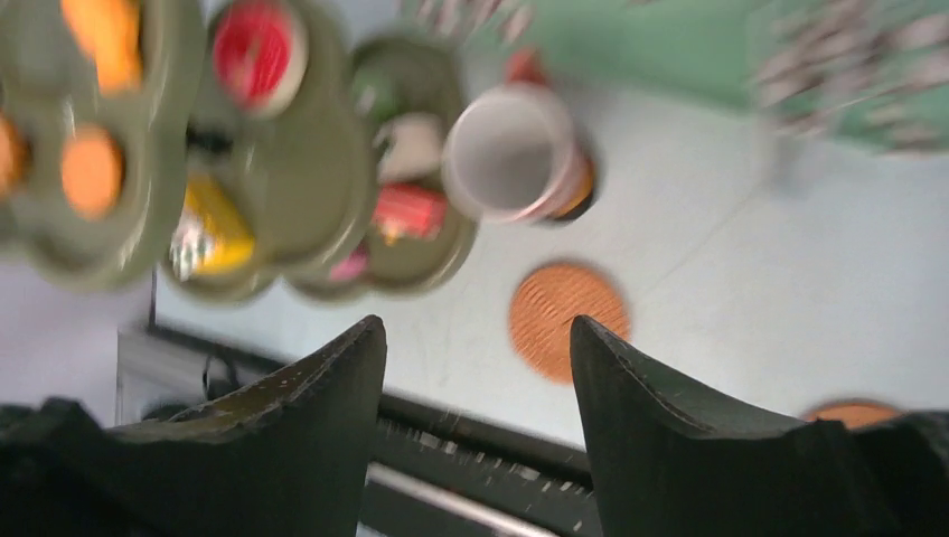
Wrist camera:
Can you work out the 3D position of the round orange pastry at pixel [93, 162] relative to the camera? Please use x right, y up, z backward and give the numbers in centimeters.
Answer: [-19.1, 5.3, -23.6]
